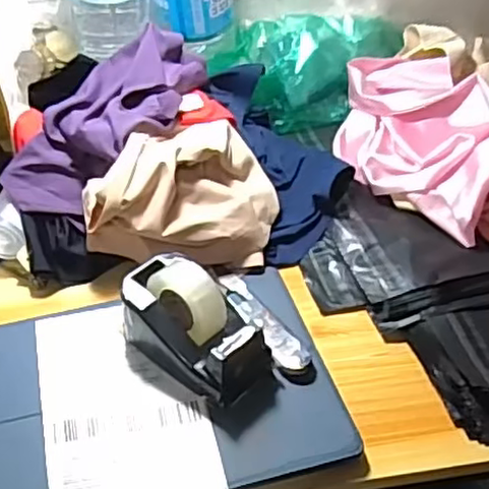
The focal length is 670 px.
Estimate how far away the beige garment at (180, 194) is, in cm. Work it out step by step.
Edge pixels: (82, 194), (277, 194)
Actual size ≈ 14.4 cm
Size in pixels = 277 − 82 = 195 px
Depth = focal length × actual size / size in pixels = 670 × 14.4 / 195 = 49.5 cm
